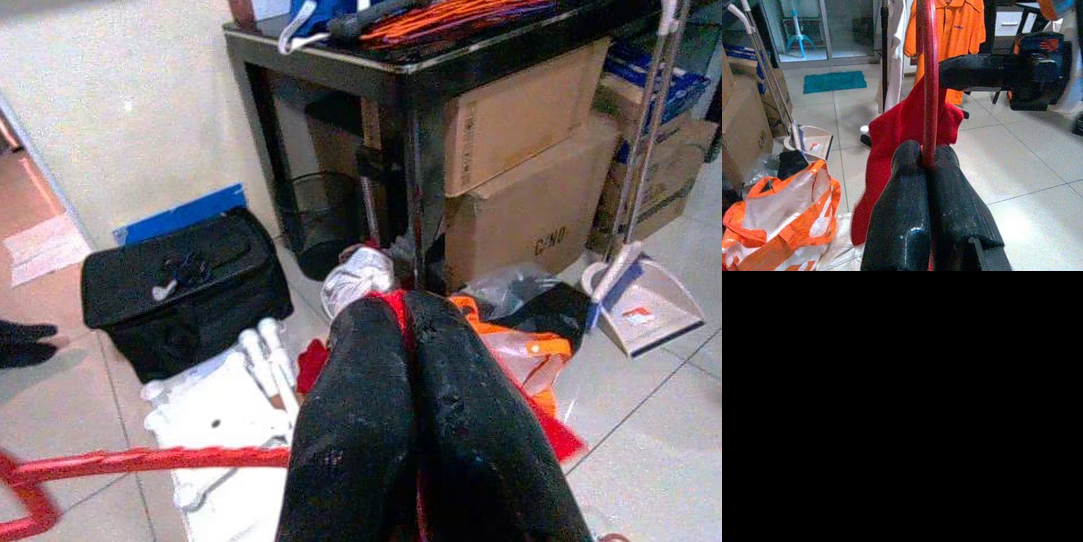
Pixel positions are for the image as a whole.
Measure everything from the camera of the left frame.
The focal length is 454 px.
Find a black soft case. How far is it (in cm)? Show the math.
Location: (186, 287)
Endpoints: (90, 328), (281, 269)
Size in the image = √((281 - 90)² + (328 - 269)²) = 200 px
True size ≈ 45.1 cm
Distance from the camera = focal length × true size / size in the image = 454 × 45.1 / 200 = 102.4 cm
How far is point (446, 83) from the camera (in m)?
0.74
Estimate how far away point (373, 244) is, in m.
1.15
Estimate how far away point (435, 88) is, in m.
0.73
